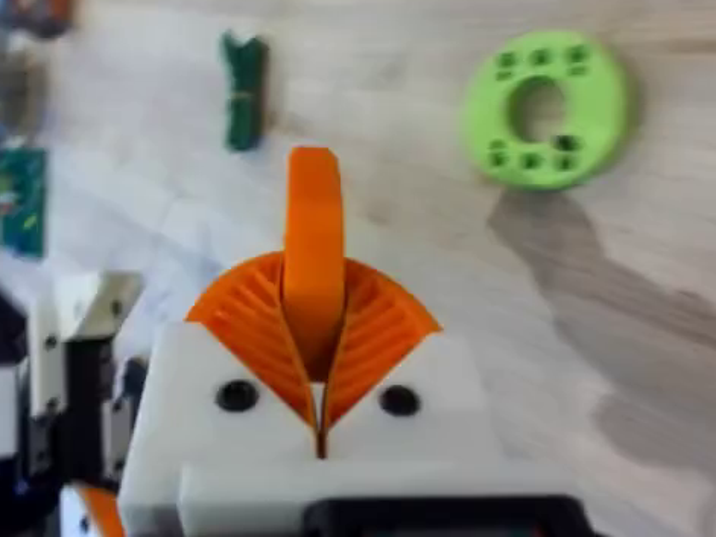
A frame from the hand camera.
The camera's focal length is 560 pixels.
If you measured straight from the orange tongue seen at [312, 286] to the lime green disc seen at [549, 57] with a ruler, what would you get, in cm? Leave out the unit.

24.3

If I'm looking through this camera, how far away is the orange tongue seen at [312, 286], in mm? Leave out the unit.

147

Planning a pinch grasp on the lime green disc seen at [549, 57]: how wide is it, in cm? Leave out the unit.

8.9

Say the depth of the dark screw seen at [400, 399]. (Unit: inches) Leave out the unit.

4.5

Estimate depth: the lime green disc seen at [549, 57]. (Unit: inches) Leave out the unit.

12.3

